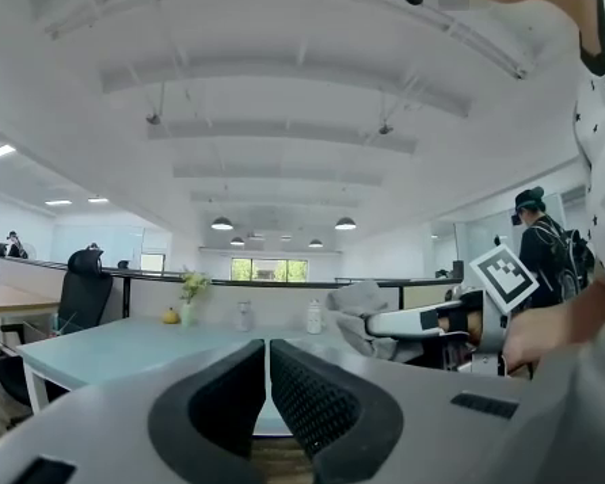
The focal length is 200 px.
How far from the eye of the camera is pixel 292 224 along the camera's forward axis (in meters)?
6.298

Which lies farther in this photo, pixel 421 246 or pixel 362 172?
pixel 362 172

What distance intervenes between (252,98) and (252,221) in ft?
12.456

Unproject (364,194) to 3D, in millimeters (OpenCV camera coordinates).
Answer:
(1786, -1347, 5833)

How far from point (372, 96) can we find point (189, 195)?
509.7 centimetres

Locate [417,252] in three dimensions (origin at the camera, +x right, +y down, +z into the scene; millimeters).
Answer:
(2593, 243, 4482)

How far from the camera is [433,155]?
12.334ft

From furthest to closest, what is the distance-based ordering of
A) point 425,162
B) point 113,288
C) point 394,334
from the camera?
point 425,162
point 113,288
point 394,334

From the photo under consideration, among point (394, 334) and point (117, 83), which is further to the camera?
point (117, 83)

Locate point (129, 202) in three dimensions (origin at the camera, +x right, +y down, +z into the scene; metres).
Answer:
(-3.010, -0.709, 2.796)

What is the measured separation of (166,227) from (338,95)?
15.511 feet

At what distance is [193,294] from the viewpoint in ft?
3.224

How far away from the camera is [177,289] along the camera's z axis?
3.444 feet

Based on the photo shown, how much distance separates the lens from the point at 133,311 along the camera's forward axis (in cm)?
96.7

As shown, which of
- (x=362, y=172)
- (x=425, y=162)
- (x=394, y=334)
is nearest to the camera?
(x=394, y=334)

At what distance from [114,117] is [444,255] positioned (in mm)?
7323

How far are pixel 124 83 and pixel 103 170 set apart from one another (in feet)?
4.234

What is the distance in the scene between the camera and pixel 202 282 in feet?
3.270

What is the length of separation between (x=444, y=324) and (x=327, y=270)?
19.834ft

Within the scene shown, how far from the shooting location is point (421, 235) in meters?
4.478

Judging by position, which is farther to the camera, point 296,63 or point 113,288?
point 296,63

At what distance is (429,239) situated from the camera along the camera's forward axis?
4.456 metres

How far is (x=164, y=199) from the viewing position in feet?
13.176
